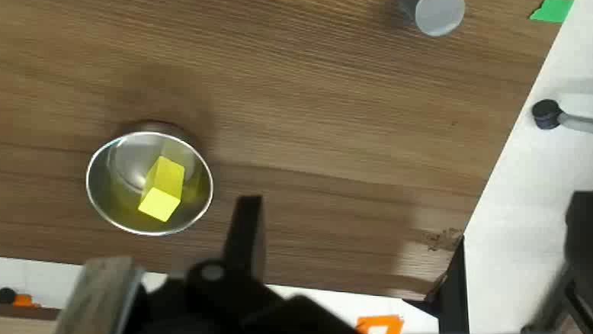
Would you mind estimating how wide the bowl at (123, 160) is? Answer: 4.6 in
